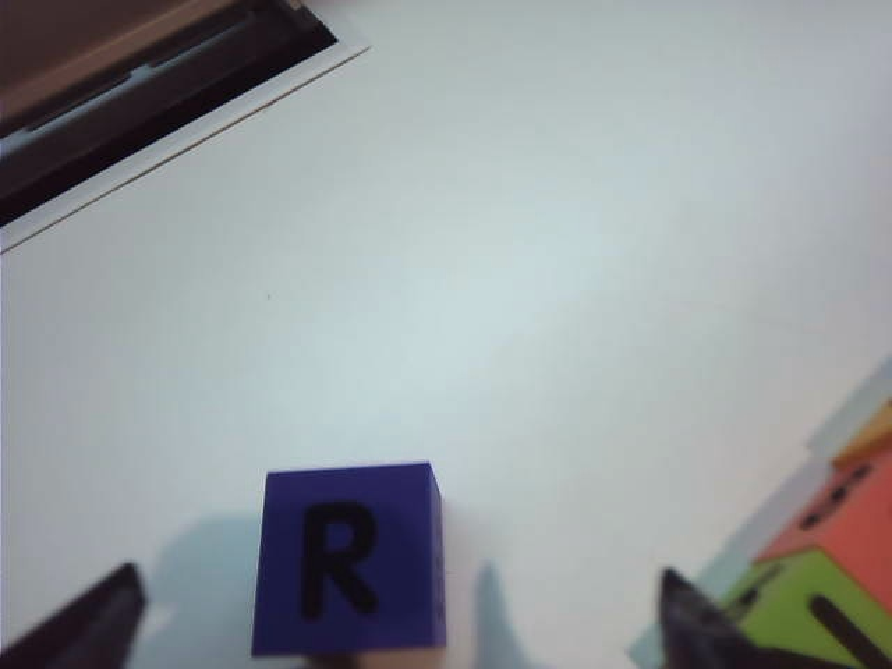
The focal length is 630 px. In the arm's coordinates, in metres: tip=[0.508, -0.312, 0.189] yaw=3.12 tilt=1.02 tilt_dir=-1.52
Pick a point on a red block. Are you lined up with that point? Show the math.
Red block: pixel (846, 521)
Where the gripper would land if lowered vertically: (469, 649)
Offset right in the picture ≈ 0.106 m
Offset up in the picture ≈ 0.030 m
Picture right, in the arm's axes = (cos(yaw), sin(yaw)) = (cos(3.12), sin(3.12)) = (-1.000, 0.022)
Picture up, in the arm's axes = (-sin(yaw), cos(yaw)) = (-0.022, -1.000)
Move = offset right · picture right + offset up · picture up = 0.106 · (-1.000, 0.022) + 0.030 · (-0.022, -1.000) = (-0.107, -0.028) m
New position = tip + move = (0.508, -0.312) + (-0.107, -0.028) = (0.401, -0.340) m
Distance to move = √((-0.107)² + (-0.028)²) = 0.111 m
Lined up (within 0.02 m)? 0.111 ≥ 0.02, so no
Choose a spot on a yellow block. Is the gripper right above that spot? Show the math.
Yellow block: pixel (856, 446)
Where the gripper would land if lowered vertically: (469, 649)
Offset right in the picture ≈ 0.135 m
Offset up in the picture ≈ 0.065 m
Picture right, in the arm's axes = (cos(yaw), sin(yaw)) = (cos(3.12), sin(3.12)) = (-1.000, 0.022)
Picture up, in the arm's axes = (-sin(yaw), cos(yaw)) = (-0.022, -1.000)
Move = offset right · picture right + offset up · picture up = 0.135 · (-1.000, 0.022) + 0.065 · (-0.022, -1.000) = (-0.136, -0.062) m
New position = tip + move = (0.508, -0.312) + (-0.136, -0.062) = (0.372, -0.374) m
Distance to move = √((-0.136)² + (-0.062)²) = 0.149 m
Lined up (within 0.02 m)? 0.149 ≥ 0.02, so no
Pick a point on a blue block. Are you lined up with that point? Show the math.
Blue block: pixel (351, 537)
Where the gripper would land if lowered vertically: (469, 649)
Offset right in the picture ≈ -0.030 m
Offset up in the picture ≈ 0.024 m
Picture right, in the arm's axes = (cos(yaw), sin(yaw)) = (cos(3.12), sin(3.12)) = (-1.000, 0.022)
Picture up, in the arm's axes = (-sin(yaw), cos(yaw)) = (-0.022, -1.000)
Move = offset right · picture right + offset up · picture up = -0.030 · (-1.000, 0.022) + 0.024 · (-0.022, -1.000) = (0.029, -0.025) m
New position = tip + move = (0.508, -0.312) + (0.029, -0.025) = (0.537, -0.337) m
Distance to move = √(0.029² + (-0.025)²) = 0.038 m
Lined up (within 0.02 m)? 0.038 ≥ 0.02, so no
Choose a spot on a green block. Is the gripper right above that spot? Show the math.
Green block: pixel (770, 602)
Where the gripper would land if lowered vertically: (469, 649)
Offset right in the picture ≈ 0.083 m
Offset up in the picture ≈ 0.010 m
Picture right, in the arm's axes = (cos(yaw), sin(yaw)) = (cos(3.12), sin(3.12)) = (-1.000, 0.022)
Picture up, in the arm's axes = (-sin(yaw), cos(yaw)) = (-0.022, -1.000)
Move = offset right · picture right + offset up · picture up = 0.083 · (-1.000, 0.022) + 0.010 · (-0.022, -1.000) = (-0.083, -0.008) m
New position = tip + move = (0.508, -0.312) + (-0.083, -0.008) = (0.425, -0.320) m
Distance to move = √((-0.083)² + (-0.008)²) = 0.083 m
Lined up (within 0.02 m)? 0.083 ≥ 0.02, so no
